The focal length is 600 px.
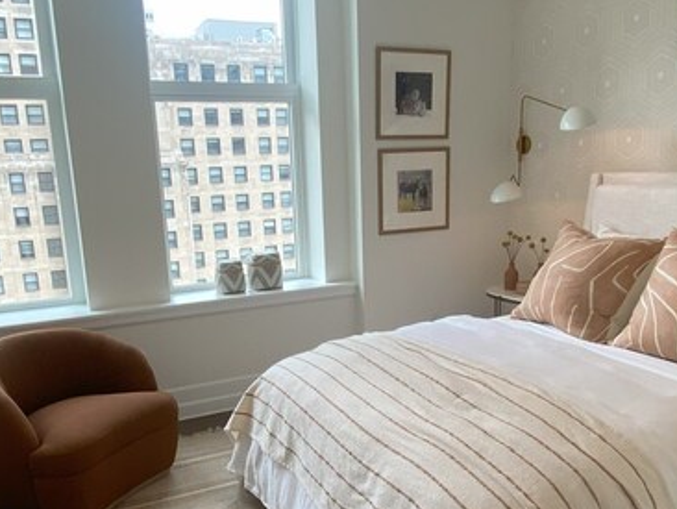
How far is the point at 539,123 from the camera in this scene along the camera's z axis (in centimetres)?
388

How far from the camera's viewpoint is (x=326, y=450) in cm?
181

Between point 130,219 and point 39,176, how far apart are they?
531 millimetres

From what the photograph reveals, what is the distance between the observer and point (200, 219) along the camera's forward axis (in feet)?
11.8

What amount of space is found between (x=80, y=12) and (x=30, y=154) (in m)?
0.77

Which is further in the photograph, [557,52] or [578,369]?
[557,52]

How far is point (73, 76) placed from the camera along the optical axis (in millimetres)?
3044

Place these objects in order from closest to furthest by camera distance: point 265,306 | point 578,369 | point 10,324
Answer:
point 578,369 < point 10,324 < point 265,306

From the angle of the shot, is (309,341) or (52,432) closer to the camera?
(52,432)

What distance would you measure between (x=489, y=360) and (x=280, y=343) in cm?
172

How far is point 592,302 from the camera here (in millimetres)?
2487

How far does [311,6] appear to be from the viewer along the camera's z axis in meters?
3.58

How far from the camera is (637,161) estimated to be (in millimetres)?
3275

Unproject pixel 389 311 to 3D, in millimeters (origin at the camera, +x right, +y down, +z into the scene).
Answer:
(322, 378, 3864)

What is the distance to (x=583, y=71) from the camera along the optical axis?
3.56 meters

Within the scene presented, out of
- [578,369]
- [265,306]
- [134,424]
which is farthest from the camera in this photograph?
[265,306]

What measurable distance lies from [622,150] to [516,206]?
859mm

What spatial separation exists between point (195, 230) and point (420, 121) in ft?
5.02

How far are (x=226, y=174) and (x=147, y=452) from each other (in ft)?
5.76

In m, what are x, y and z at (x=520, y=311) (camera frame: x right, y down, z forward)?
(0.84, 0.27, 2.80)

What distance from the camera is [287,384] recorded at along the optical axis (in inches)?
86.7

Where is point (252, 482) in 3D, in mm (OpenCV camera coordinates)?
(-353, 931, 2370)
